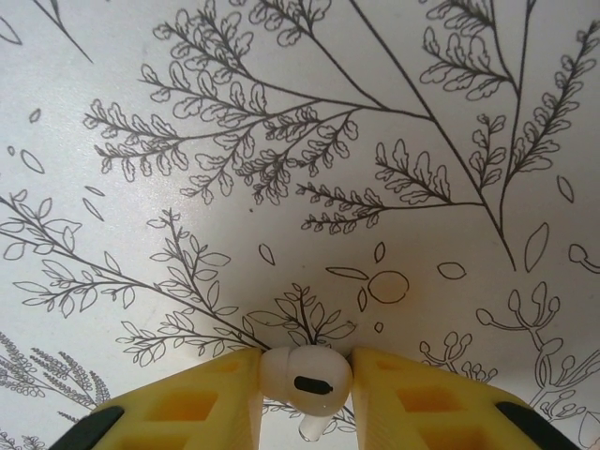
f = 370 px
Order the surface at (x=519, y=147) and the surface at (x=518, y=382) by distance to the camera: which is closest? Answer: surface at (x=519, y=147)
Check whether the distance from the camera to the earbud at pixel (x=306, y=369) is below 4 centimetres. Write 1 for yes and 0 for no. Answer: 0
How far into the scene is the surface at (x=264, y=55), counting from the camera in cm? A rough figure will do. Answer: 6
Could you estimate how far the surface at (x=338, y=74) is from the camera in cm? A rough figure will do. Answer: 6
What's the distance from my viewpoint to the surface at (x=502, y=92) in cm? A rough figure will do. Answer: 6
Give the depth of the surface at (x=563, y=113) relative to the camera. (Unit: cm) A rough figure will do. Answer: 6
